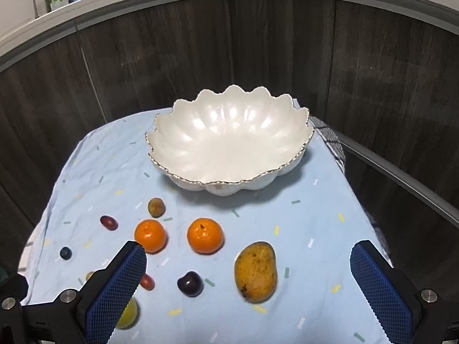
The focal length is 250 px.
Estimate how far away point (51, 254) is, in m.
0.296
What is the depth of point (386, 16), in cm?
32.4
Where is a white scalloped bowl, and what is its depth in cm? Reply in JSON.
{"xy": [228, 142], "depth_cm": 47.6}
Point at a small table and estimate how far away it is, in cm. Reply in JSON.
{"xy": [317, 188], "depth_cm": 38.0}
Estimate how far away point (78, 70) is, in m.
0.486
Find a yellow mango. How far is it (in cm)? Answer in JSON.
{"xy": [255, 272], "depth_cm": 25.6}
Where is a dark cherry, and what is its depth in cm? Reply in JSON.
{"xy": [190, 284], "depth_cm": 26.1}
